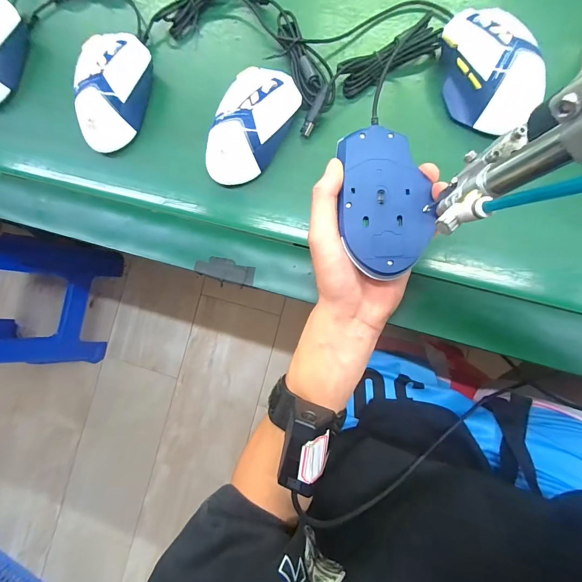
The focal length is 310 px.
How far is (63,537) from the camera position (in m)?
1.26

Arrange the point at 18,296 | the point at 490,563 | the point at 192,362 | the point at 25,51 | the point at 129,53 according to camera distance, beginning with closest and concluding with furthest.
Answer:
the point at 490,563 < the point at 129,53 < the point at 25,51 < the point at 192,362 < the point at 18,296

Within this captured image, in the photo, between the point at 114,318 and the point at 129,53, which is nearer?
the point at 129,53

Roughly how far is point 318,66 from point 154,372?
113.6cm

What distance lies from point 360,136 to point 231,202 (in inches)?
6.00

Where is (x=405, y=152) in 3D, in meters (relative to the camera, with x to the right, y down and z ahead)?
(0.088, -0.107, 0.241)

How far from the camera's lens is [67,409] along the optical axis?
123.2cm

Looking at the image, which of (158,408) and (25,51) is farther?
(158,408)

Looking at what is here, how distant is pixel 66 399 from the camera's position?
121.7 cm

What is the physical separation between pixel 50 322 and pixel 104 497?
2.426 ft

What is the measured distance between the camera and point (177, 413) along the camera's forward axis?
1.15 metres

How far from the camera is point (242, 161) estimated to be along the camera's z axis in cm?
31.0

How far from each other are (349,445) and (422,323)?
0.655 ft

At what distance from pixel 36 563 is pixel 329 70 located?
6.473 feet

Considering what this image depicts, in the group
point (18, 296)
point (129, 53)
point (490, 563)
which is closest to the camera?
point (490, 563)

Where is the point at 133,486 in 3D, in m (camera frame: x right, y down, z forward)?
(-0.614, 0.762, 1.216)

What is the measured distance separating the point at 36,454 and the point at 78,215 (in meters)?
1.46

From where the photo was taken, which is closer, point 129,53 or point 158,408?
point 129,53

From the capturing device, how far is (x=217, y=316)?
1.12 meters

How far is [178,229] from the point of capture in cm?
33.2

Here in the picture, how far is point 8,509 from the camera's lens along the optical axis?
132.3 centimetres

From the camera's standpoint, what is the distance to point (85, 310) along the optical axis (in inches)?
42.68

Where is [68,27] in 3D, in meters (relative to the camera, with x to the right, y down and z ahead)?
(-0.281, -0.333, 0.395)
